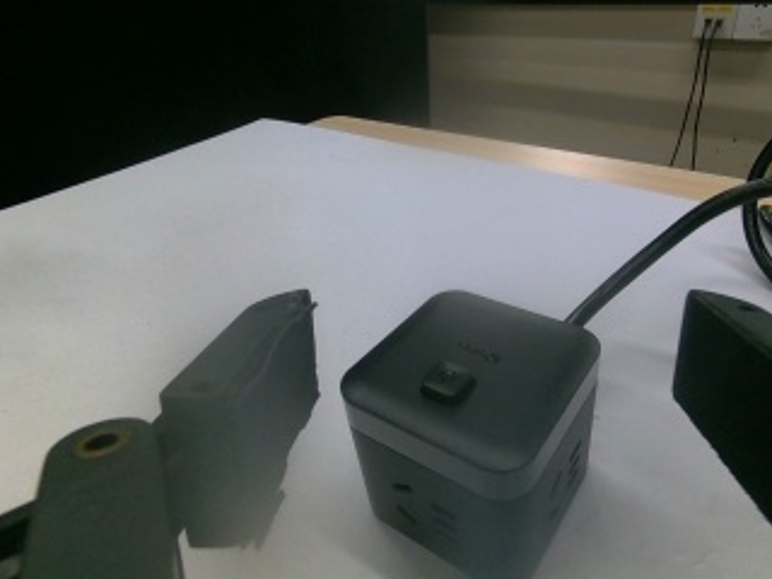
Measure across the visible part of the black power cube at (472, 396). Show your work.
True size ~ 7.8 cm
Edge pixels: (426, 547), (501, 302)
Size in the image = sqrt((501 - 426)**2 + (547 - 302)**2) = 256 px
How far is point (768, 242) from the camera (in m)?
0.29
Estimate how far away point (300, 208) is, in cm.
38.2
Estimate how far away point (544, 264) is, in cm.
29.4
